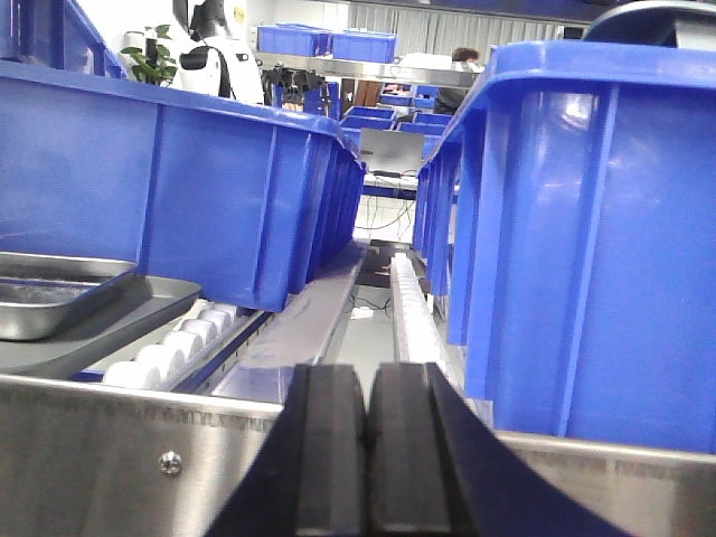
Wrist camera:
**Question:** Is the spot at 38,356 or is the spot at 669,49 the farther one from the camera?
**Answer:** the spot at 38,356

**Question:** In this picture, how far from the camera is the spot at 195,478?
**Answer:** 21.2 centimetres

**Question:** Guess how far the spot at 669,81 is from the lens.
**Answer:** 20.3 centimetres

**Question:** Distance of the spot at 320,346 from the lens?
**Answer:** 31.3 centimetres

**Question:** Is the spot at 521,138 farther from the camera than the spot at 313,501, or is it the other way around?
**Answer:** the spot at 521,138

